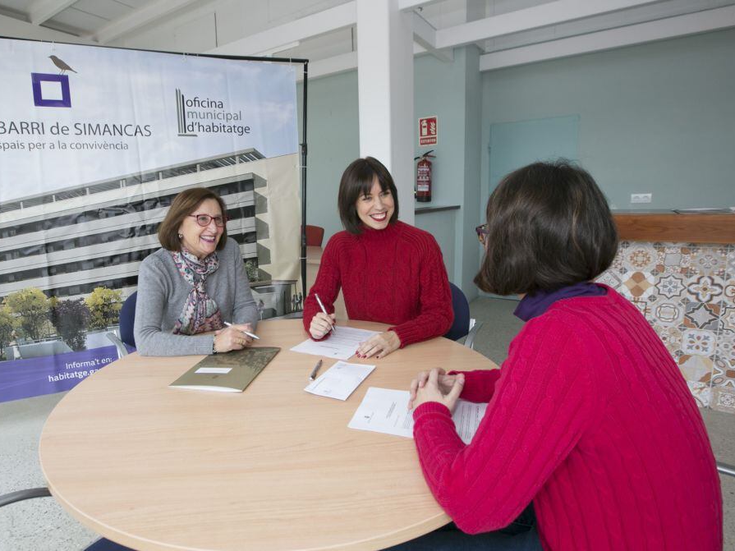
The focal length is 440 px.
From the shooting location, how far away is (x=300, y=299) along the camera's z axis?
314cm

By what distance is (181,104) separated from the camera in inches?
107

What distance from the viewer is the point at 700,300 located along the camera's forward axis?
2.58 metres

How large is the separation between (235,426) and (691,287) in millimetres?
2717

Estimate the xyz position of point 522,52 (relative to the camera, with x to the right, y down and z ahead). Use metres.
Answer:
(1.57, -2.27, 4.49)

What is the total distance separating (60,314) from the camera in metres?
2.59

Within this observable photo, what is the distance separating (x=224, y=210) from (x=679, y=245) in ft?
8.36

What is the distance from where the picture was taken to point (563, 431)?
68cm

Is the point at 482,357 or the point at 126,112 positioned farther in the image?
the point at 126,112

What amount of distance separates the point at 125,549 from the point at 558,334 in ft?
3.33

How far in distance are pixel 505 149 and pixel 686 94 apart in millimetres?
1630

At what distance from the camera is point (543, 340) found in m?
0.72

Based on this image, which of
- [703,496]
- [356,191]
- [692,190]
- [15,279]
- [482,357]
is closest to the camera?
[703,496]

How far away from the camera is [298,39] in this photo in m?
3.44

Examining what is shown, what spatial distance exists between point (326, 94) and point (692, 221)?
4282 millimetres

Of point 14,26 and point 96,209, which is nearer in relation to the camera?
point 96,209

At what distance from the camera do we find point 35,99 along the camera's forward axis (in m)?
2.35

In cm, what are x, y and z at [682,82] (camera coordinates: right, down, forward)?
(285, -175, 404)

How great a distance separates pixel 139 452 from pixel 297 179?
2.36 metres

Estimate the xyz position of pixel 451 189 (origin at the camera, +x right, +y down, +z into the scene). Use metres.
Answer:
(0.90, -0.93, 4.74)

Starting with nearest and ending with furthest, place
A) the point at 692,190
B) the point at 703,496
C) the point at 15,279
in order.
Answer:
1. the point at 703,496
2. the point at 15,279
3. the point at 692,190

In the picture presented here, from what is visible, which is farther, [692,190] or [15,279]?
[692,190]

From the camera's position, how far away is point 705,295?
2560mm
